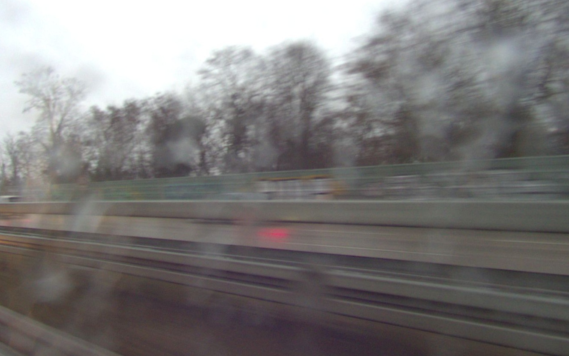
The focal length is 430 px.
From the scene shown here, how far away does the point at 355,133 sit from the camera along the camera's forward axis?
24.1 meters

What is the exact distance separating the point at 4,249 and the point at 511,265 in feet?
23.6

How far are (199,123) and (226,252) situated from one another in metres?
24.7

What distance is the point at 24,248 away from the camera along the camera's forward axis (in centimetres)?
626

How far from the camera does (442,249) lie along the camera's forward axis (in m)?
2.96

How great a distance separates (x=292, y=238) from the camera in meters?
3.60

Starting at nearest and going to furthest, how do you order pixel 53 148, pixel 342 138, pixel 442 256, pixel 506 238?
pixel 506 238, pixel 442 256, pixel 342 138, pixel 53 148

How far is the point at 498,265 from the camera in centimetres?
309

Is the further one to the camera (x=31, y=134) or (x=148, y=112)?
(x=31, y=134)

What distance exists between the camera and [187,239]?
12890mm

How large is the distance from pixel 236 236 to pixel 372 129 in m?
21.3

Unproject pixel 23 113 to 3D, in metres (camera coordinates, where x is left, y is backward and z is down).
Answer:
(28.83, -44.72, -6.99)

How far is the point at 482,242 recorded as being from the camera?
2.84 m

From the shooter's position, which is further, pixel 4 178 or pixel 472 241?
pixel 4 178

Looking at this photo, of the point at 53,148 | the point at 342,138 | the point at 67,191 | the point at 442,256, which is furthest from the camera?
the point at 53,148

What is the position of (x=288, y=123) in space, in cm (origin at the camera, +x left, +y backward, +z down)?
(-22, -2651, -325)

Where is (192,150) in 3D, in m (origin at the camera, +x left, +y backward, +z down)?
(7.53, -34.30, -2.16)

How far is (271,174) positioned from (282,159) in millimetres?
2220

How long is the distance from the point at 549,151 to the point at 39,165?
46.1 m

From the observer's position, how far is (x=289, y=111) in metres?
26.6

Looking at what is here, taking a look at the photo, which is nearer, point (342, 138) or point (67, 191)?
point (342, 138)

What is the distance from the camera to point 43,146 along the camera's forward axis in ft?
151

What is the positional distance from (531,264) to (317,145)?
21679 mm
